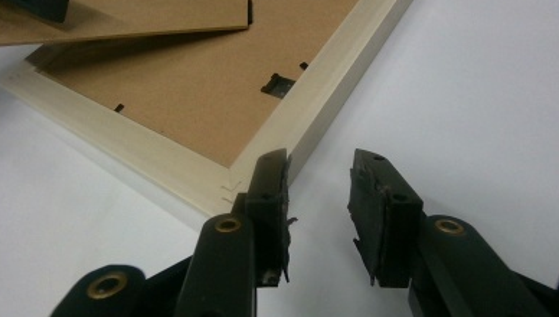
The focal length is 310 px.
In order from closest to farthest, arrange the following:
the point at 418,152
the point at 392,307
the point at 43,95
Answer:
the point at 392,307 < the point at 418,152 < the point at 43,95

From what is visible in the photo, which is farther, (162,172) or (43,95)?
(43,95)

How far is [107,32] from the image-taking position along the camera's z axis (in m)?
0.20

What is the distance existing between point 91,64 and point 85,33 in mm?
45

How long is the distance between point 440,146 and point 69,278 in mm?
195

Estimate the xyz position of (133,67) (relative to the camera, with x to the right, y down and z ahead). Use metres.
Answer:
(-0.102, -0.064, 0.222)

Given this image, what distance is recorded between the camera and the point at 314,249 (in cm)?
13.7

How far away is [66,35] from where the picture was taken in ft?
0.64

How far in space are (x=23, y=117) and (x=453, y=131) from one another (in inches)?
11.88

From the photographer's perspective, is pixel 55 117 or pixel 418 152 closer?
pixel 418 152

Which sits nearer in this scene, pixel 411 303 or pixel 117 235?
pixel 411 303

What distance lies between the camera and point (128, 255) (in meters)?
0.16

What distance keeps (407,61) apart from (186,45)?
14.6 cm

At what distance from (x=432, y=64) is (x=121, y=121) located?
18.5 centimetres

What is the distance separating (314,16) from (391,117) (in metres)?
0.09

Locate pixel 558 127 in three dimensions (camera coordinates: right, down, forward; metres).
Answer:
(0.128, -0.014, 0.139)

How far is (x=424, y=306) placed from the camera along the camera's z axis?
6.4cm

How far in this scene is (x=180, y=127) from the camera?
180mm

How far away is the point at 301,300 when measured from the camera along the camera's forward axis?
0.13 meters

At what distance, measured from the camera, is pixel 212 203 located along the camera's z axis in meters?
0.13

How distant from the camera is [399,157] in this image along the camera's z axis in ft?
0.49

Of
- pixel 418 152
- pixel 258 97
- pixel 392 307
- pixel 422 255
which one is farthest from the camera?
pixel 258 97

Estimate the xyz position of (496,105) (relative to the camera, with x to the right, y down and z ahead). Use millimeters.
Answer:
(108, -26, 152)
